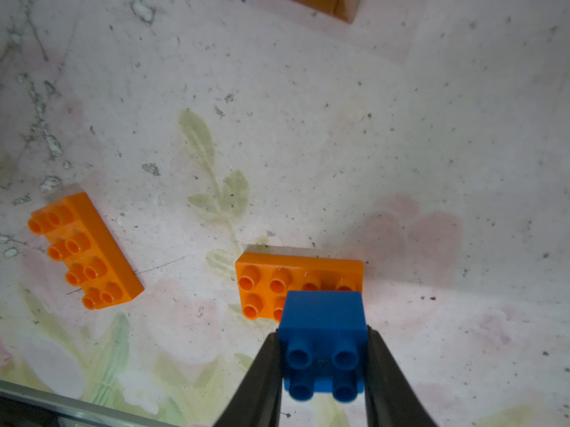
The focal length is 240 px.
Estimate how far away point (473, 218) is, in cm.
10.3
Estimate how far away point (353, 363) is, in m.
0.081
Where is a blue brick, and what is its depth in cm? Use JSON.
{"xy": [321, 331], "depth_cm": 8.5}
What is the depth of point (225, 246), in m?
0.130
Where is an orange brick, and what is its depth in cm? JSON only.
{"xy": [70, 223], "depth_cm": 13.1}
